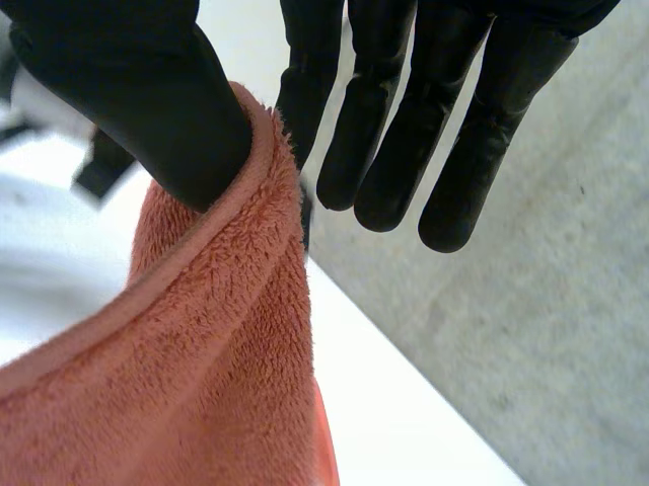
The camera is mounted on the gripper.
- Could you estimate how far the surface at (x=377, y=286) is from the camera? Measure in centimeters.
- 83.1 cm, roughly.
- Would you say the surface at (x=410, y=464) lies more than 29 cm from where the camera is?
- yes
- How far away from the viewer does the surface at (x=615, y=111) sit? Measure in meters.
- Looks like 0.631 m.
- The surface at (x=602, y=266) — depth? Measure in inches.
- The surface at (x=602, y=266) sits about 24.4 in away.
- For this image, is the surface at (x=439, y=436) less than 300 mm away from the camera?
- no
